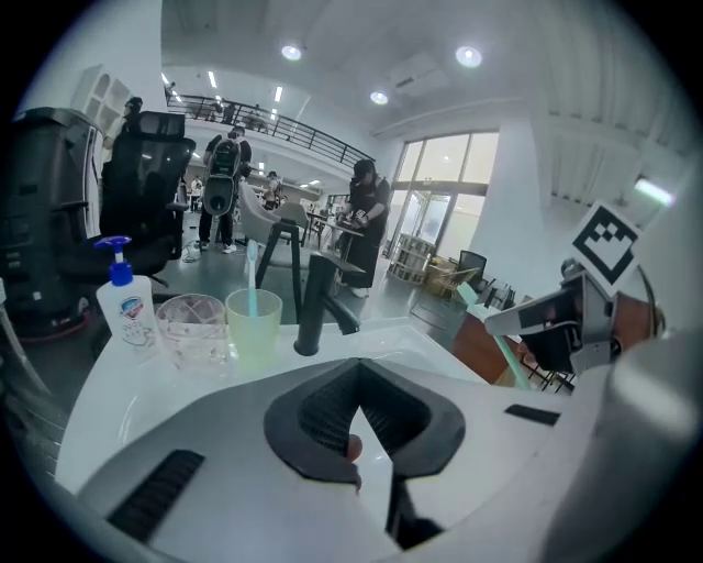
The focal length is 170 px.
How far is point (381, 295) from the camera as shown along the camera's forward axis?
2.091 m

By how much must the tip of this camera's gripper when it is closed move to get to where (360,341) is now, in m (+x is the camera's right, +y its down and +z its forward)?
(0.004, 0.084, 0.245)

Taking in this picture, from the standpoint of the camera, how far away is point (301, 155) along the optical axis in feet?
14.680

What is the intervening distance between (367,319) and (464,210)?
3959mm

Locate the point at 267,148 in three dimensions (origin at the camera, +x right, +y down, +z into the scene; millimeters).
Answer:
(-2666, -3970, 3918)

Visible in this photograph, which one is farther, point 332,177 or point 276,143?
point 332,177

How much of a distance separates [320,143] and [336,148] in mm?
610

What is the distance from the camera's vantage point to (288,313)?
1.130m

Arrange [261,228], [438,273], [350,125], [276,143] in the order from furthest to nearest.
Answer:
[350,125] → [276,143] → [438,273] → [261,228]

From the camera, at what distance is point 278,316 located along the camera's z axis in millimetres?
214

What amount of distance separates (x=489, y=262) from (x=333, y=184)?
542.6 cm

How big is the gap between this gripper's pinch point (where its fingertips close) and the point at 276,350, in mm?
211

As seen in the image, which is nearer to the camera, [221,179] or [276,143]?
[221,179]

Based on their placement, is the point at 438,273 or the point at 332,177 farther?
the point at 332,177

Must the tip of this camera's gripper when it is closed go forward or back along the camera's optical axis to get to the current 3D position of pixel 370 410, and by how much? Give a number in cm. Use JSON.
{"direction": "back", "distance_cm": 2.2}

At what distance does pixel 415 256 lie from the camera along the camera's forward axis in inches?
121.56

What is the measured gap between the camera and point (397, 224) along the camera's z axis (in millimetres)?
5097

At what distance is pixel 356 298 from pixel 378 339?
1374 mm

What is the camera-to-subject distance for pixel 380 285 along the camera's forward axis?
97.19 inches

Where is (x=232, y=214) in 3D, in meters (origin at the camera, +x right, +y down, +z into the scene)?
(-1.516, -0.798, 1.697)

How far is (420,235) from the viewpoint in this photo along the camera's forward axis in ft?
14.952

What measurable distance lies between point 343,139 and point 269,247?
6300 mm

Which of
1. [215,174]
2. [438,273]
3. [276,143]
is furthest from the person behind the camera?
[276,143]

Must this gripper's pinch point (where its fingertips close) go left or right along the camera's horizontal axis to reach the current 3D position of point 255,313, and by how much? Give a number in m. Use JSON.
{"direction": "left", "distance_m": 0.156}

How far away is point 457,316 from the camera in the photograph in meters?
2.222

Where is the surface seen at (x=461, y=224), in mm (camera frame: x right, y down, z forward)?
(2634, -1354, 3588)

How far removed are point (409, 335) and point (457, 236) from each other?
4196 mm
